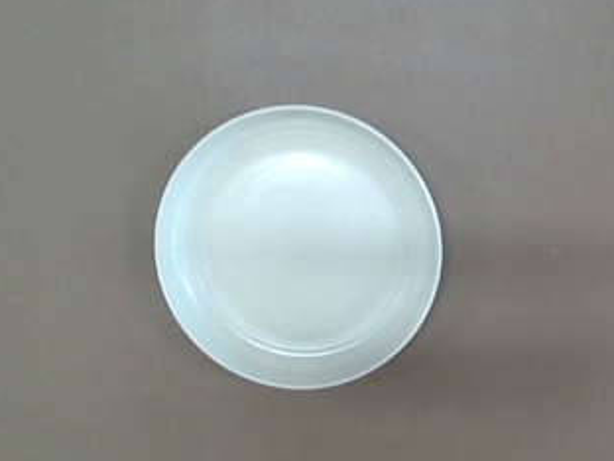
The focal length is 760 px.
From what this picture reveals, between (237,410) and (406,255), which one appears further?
(237,410)

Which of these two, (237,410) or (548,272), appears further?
(237,410)

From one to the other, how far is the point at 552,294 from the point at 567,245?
0.123 feet

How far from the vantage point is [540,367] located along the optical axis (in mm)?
540

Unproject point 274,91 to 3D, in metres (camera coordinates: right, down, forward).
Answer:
(-0.021, -0.096, 0.539)

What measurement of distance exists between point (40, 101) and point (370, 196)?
9.51 inches

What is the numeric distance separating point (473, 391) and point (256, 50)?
0.946ft

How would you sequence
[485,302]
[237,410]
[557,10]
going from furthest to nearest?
[237,410]
[485,302]
[557,10]

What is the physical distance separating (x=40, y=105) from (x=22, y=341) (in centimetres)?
17.5

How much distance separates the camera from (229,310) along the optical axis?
1.840 ft

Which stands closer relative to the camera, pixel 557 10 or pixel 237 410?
pixel 557 10

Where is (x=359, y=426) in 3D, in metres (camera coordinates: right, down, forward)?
(0.040, 0.146, 0.566)

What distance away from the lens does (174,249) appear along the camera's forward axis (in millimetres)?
550

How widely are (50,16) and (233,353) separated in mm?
266

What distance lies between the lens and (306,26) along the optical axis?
52.9cm

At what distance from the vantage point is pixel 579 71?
1.661 feet

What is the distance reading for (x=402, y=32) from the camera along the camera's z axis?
520 millimetres

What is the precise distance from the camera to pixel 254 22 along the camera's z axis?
1.750 ft

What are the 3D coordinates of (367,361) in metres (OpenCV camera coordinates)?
(0.043, 0.093, 0.538)

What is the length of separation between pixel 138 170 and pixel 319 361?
18.7cm

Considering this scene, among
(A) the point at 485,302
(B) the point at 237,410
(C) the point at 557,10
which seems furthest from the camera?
(B) the point at 237,410

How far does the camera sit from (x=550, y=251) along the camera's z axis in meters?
0.527

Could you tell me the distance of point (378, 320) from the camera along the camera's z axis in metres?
0.543
